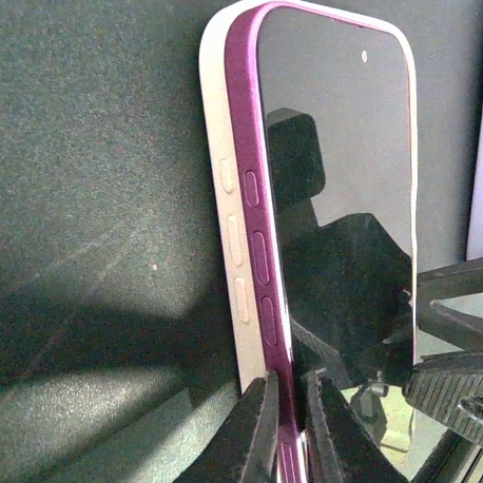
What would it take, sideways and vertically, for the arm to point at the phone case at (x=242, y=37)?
1.0 cm to the left, 7.5 cm up

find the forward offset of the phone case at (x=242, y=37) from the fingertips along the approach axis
Around 1.4 cm

